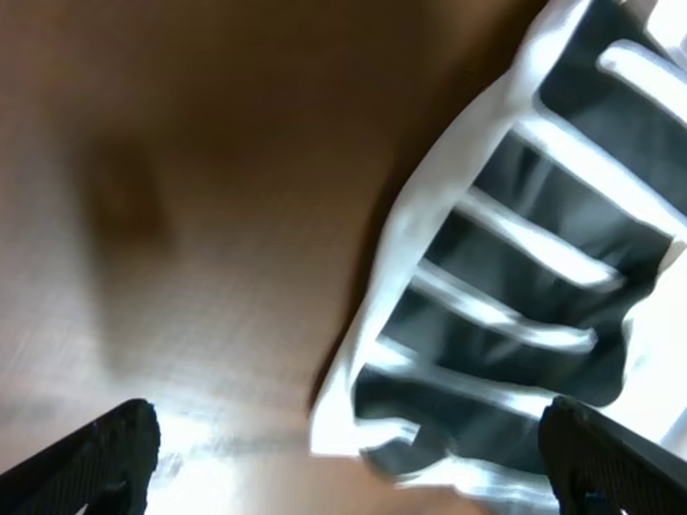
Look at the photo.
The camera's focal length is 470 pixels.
- Give me the range from the camera to the point at (432, 385). Answer in a sentence.
- The depth of the point at (432, 385) is 0.146 m.
- From the camera, how far is the point at (266, 434)? Answer in a sentence.
- The point at (266, 434) is at a depth of 0.158 m.
- If I'm looking through this camera, how far away is the point at (7, 236)? Answer in a sentence.
- The range from the camera to the point at (7, 236) is 0.125 m.
- Need depth of the point at (620, 120) from the camera. Answer in a sentence.
- The range from the camera to the point at (620, 120) is 0.132 m.
